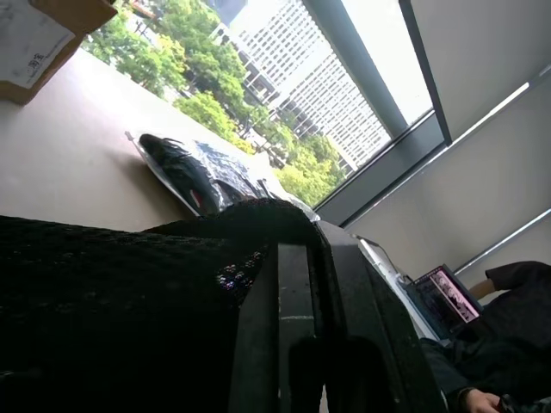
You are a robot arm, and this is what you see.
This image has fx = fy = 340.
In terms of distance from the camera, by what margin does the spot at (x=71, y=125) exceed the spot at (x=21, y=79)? Approximately 6.3 cm
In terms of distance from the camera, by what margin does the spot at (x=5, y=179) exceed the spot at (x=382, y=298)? Approximately 14.9 cm
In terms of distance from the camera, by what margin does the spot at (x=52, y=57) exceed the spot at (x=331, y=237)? Approximately 16.3 cm
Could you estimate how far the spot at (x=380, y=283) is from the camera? Approximately 7.3 cm
